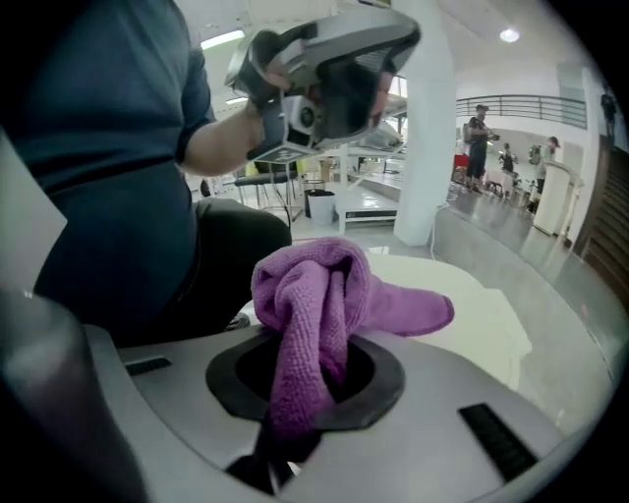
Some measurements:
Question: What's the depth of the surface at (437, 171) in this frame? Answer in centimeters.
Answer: About 76.0 centimeters.

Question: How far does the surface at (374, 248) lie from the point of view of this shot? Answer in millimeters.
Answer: About 1008 millimeters.

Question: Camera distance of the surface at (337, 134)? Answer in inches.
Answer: About 5.1 inches.

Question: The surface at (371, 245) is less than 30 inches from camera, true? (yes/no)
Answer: No.

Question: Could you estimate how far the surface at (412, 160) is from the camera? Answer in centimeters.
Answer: About 80.6 centimeters.

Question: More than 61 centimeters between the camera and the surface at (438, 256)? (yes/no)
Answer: Yes.

